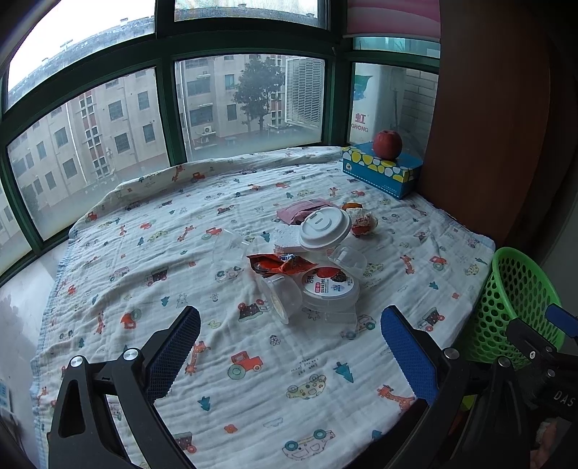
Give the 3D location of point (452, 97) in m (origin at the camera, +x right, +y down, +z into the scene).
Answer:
(0.389, -0.351, 0.328)

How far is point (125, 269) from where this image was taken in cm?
35.6

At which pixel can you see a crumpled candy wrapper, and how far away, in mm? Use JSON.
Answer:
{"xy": [363, 220], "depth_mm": 393}

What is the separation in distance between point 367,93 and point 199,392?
3.996 feet

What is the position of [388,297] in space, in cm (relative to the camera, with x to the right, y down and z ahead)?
(15.5, 8.1, 31.2)

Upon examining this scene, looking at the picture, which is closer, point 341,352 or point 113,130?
point 341,352

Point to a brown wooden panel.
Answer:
(481, 119)

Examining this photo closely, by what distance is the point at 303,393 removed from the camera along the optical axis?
0.212 m

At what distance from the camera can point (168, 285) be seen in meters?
0.333

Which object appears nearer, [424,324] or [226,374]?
[226,374]

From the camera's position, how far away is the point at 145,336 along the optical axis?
0.850 feet

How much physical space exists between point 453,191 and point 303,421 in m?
0.584

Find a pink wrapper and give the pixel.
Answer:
[303,211]

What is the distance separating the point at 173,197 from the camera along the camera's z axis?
565mm

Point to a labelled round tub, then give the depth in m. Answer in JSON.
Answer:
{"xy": [331, 287], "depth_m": 0.292}

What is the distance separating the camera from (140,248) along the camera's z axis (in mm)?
404

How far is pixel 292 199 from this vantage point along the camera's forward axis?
1.767ft

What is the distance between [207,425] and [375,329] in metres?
0.248

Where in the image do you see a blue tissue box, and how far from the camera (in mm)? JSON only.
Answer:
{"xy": [381, 170], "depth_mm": 535}

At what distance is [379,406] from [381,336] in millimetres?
98

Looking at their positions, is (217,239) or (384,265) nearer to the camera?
(384,265)

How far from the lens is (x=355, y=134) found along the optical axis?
1030 millimetres

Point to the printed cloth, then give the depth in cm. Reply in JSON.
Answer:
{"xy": [152, 289], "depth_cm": 32.4}
